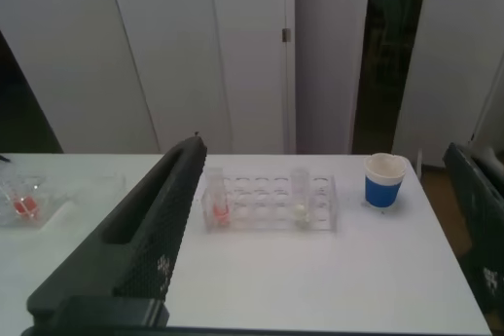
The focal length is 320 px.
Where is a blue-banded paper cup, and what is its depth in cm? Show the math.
Location: (385, 166)
Edge pixels: (385, 154), (385, 206)
Apparent size = 206 - 154 = 52 px
True size ≈ 10.2 cm
Distance = focal length * true size / apparent size = 320 * 10.2 / 52 = 62.8 cm
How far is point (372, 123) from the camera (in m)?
2.307
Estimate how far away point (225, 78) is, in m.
1.368
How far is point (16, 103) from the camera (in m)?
2.754
